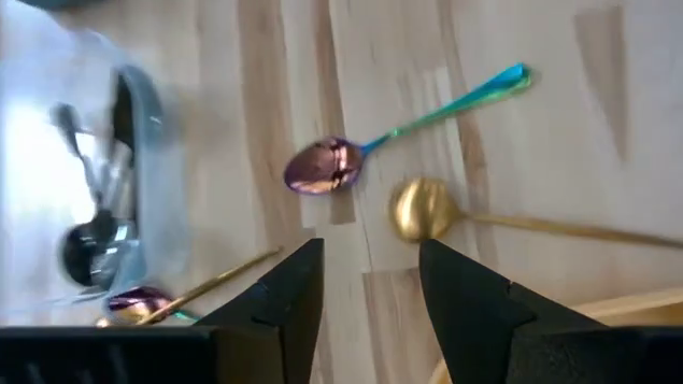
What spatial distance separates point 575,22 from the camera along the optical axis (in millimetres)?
260

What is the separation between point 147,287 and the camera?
31.1cm

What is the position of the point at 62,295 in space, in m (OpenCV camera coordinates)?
(-0.271, 0.100, 0.337)

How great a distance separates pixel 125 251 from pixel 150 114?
118 millimetres

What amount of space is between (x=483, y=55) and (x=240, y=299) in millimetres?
276

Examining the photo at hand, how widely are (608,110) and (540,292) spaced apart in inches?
5.52

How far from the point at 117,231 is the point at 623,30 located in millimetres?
415

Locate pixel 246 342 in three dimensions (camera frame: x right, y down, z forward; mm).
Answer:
(-11, 18, 41)

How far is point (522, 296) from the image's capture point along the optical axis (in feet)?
0.222

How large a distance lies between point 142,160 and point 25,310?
0.664 feet

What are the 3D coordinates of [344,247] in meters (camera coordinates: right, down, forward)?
(0.003, 0.045, 0.282)

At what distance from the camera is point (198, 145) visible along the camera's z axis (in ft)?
1.059

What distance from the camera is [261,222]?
11.82 inches

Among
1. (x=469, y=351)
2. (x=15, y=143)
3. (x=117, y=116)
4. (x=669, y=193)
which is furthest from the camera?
(x=15, y=143)

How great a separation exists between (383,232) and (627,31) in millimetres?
232

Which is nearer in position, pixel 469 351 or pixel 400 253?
pixel 469 351

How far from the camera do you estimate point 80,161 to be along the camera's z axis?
1.135ft

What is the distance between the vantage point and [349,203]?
28.5 cm

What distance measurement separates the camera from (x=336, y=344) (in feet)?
0.902

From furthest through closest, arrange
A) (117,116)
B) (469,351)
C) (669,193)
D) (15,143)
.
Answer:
1. (15,143)
2. (117,116)
3. (669,193)
4. (469,351)

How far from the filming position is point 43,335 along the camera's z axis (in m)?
0.034

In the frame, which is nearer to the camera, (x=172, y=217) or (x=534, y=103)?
(x=534, y=103)
